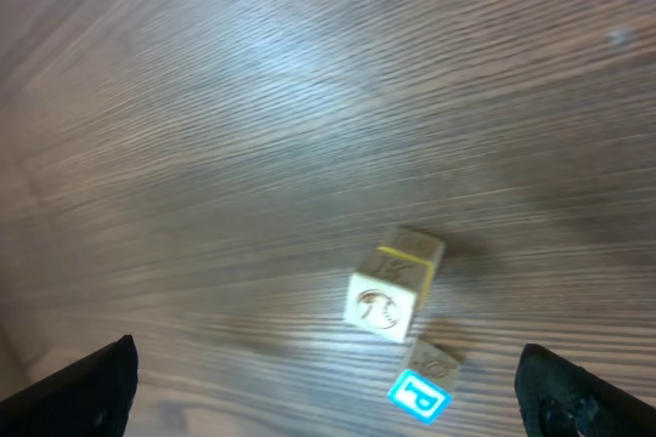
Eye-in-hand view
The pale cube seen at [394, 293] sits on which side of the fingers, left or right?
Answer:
Should be right.
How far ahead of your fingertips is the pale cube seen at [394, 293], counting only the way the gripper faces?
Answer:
Looks like 2.9 in.
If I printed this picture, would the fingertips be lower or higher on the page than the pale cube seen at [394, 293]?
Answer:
The fingertips are lower in the picture.
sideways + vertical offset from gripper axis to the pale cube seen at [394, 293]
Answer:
It's 1.2 in to the right and 1.3 in down.
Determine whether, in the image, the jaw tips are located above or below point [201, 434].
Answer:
The jaw tips appear above point [201, 434] in the image.
